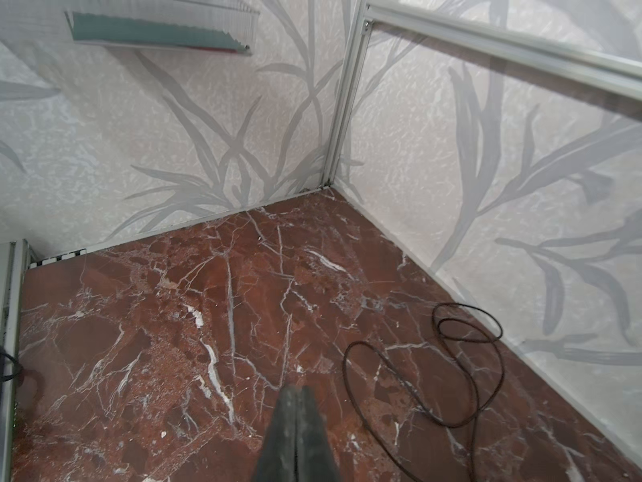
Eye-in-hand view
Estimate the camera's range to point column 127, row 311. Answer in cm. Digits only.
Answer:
41.6
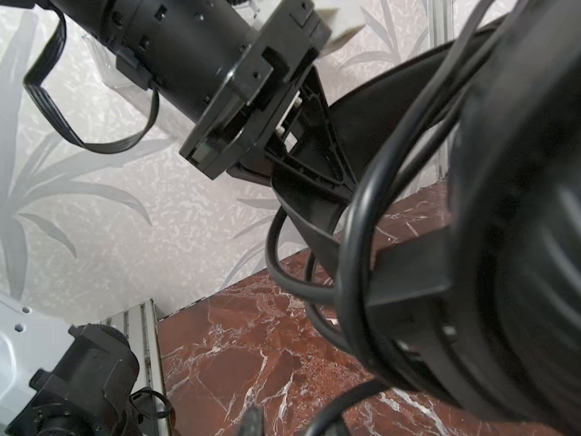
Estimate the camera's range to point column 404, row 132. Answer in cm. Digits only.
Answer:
8.2
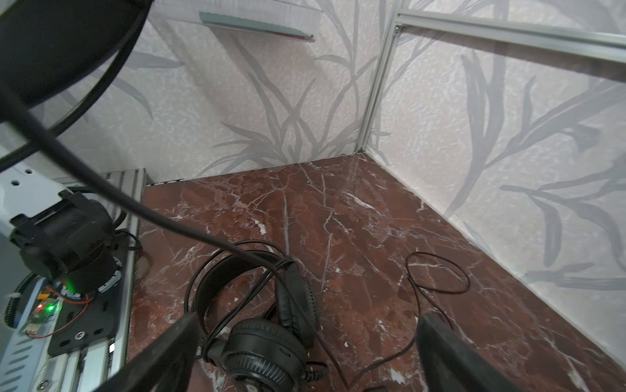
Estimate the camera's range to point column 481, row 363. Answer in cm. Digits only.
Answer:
6.5
